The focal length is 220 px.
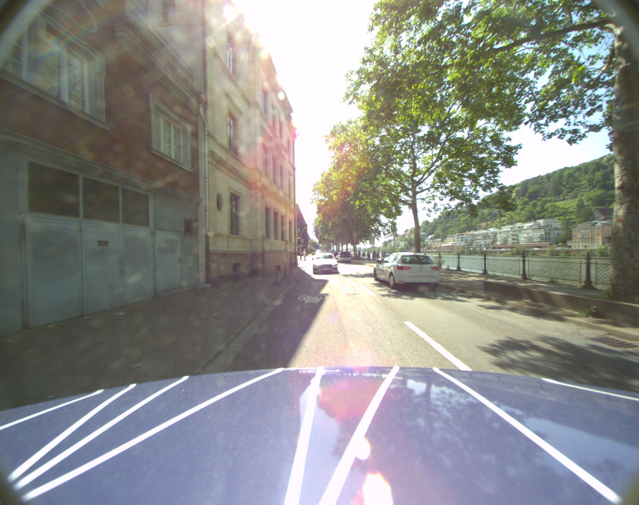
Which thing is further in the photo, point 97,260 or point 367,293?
point 367,293

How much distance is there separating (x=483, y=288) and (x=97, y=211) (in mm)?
13132

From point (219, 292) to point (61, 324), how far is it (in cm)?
443

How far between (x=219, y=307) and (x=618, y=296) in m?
10.3

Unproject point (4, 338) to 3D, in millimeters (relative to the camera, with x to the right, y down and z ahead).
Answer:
(-5594, 1478, 3973)

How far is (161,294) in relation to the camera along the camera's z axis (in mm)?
7355

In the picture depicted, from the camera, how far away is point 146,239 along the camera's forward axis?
6.84 m

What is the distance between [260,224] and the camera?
13626 millimetres

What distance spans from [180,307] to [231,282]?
13.6 feet

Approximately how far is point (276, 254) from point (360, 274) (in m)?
6.01

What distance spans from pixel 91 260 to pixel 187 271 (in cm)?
321

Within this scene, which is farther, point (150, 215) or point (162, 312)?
point (150, 215)

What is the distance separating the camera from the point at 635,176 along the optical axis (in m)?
5.17

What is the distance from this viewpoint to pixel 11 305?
409 cm

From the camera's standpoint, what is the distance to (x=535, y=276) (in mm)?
10508

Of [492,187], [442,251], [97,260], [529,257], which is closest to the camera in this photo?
[97,260]

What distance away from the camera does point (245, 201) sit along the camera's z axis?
12.5 metres

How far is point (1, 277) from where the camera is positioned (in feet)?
13.0

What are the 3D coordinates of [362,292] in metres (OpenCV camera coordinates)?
(1.55, 1.41, 8.45)

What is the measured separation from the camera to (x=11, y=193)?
413 centimetres

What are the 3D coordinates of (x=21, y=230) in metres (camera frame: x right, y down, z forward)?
(-5.67, -0.46, 4.26)

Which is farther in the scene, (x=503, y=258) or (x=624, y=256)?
(x=503, y=258)

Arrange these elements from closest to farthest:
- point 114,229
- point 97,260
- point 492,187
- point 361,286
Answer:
1. point 97,260
2. point 114,229
3. point 361,286
4. point 492,187
